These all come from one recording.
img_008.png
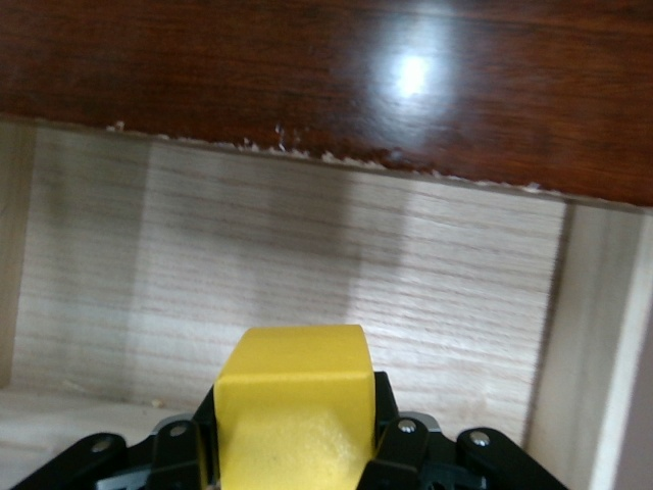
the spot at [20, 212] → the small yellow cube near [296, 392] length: 196 mm
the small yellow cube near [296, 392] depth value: 122 mm
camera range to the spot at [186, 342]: 222 mm
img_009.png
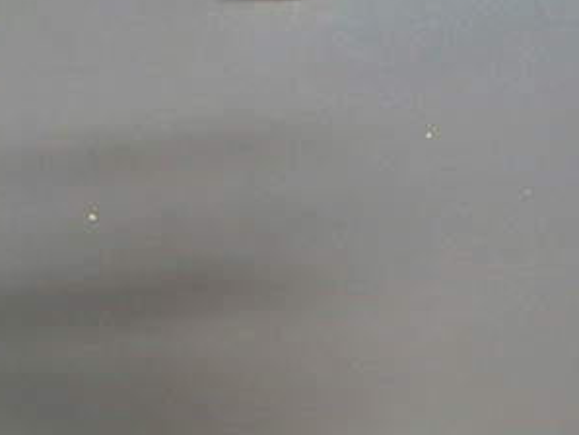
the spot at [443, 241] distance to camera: 542 mm
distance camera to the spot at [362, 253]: 546 mm
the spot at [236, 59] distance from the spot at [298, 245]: 139 mm
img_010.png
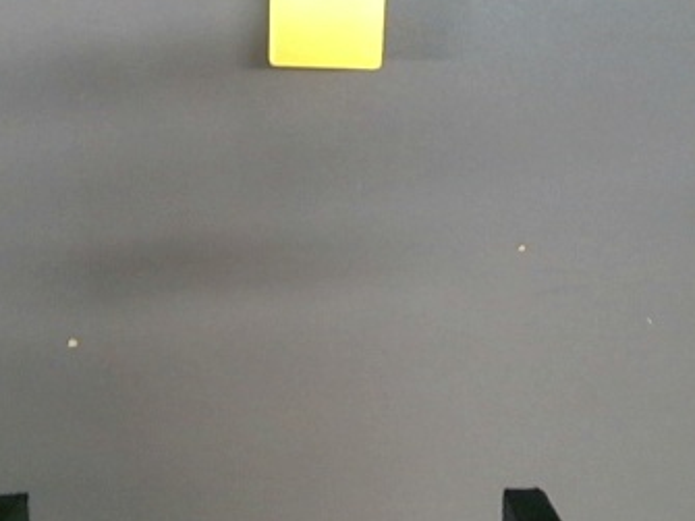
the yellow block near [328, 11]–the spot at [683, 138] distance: 194 mm
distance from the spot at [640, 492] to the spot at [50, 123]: 384 mm
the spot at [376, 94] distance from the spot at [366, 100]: 6 mm
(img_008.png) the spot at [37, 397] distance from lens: 216 mm
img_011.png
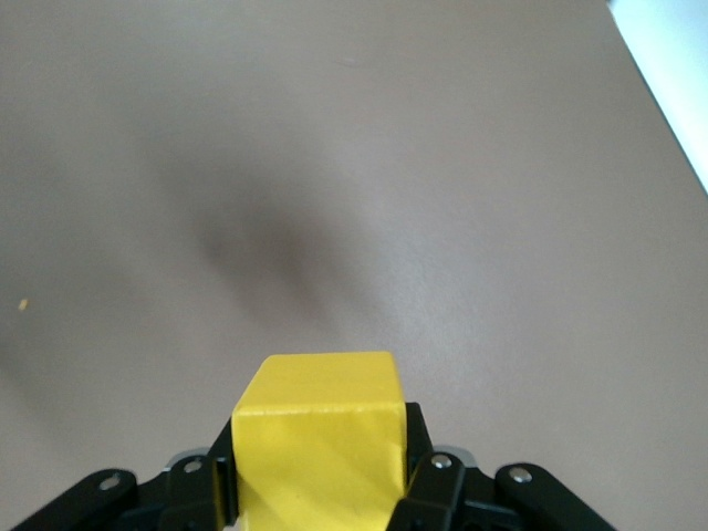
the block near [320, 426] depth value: 121 mm
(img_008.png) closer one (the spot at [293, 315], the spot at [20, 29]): the spot at [20, 29]
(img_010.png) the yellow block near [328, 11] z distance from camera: 339 mm
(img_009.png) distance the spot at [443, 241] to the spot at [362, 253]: 59 mm
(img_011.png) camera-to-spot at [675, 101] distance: 322 mm
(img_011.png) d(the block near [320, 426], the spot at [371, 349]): 207 mm
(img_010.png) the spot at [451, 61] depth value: 392 mm
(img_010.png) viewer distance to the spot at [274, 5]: 338 mm
